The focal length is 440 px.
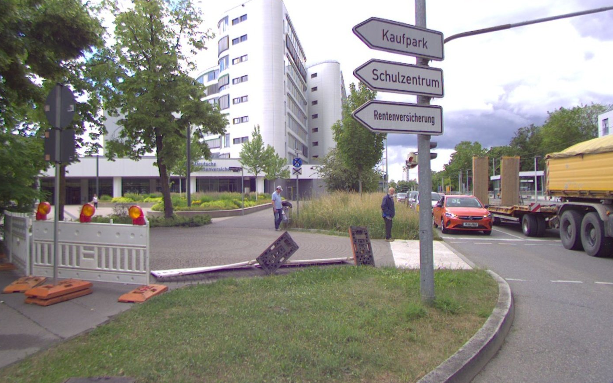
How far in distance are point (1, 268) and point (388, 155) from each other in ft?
124

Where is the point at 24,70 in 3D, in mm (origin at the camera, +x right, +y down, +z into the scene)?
(-5952, -2469, 8564)

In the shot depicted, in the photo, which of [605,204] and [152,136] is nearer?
[605,204]

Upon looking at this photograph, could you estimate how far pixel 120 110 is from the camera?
70.3ft

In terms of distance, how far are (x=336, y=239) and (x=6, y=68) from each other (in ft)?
32.7

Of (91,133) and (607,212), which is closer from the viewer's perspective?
(607,212)

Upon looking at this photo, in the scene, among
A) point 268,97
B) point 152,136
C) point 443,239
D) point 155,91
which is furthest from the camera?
point 268,97

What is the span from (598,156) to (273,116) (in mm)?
59555

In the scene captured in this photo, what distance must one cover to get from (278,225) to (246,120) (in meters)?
54.9

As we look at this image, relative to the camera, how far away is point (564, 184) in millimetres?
13341

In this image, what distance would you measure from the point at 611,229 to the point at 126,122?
62.4 ft

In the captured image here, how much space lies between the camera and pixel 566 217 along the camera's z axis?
13408 millimetres

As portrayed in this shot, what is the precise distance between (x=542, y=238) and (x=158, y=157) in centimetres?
1598

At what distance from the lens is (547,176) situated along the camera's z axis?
1457 cm

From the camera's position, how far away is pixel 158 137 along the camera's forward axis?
66.9 ft

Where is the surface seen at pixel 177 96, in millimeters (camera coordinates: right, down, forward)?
(-5925, -4193, 19314)

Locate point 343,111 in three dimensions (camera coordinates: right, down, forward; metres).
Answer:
(2.06, -4.39, 25.19)

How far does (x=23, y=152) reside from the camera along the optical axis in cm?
1816

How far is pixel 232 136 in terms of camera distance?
7257 centimetres

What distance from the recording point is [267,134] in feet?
225

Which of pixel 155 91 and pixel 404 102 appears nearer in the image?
pixel 404 102

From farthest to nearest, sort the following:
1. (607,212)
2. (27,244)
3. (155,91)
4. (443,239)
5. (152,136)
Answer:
(152,136), (155,91), (443,239), (607,212), (27,244)

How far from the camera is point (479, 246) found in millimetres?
12927
